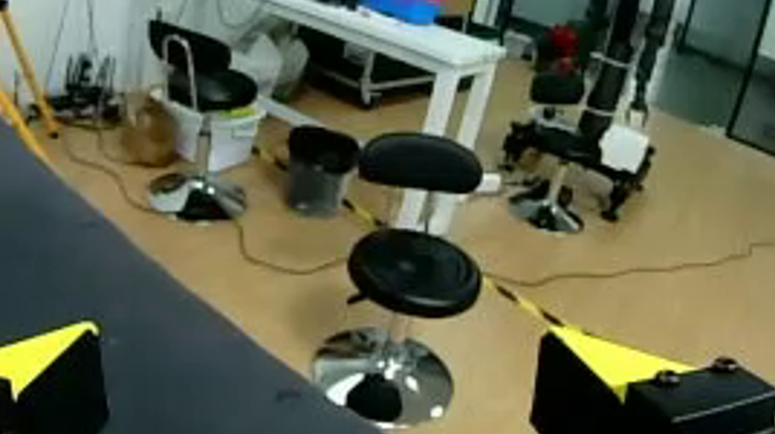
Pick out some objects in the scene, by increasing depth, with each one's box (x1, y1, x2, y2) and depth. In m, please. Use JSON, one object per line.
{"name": "black trash can", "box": [286, 124, 359, 217], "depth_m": 2.137}
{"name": "white storage bin", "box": [153, 90, 260, 174], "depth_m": 2.269}

